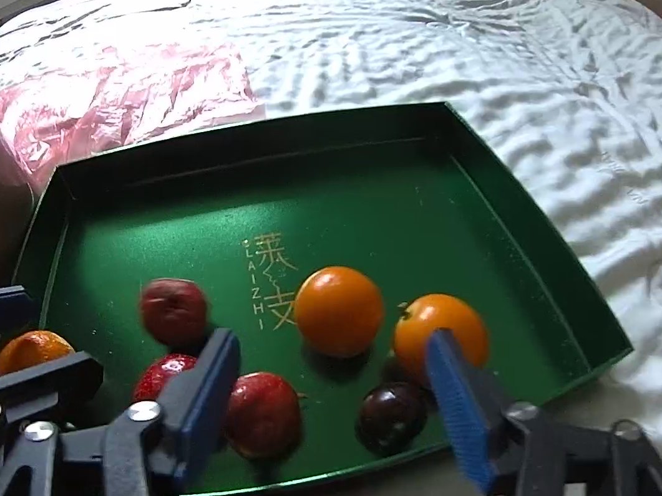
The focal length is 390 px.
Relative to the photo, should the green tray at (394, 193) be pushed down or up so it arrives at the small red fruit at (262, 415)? down
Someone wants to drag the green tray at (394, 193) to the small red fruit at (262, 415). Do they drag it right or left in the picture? left
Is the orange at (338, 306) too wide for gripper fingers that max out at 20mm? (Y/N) Y
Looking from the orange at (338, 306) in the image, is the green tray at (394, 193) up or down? up
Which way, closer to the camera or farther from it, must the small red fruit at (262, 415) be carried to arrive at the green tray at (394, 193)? farther
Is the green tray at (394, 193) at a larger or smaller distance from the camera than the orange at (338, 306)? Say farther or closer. farther
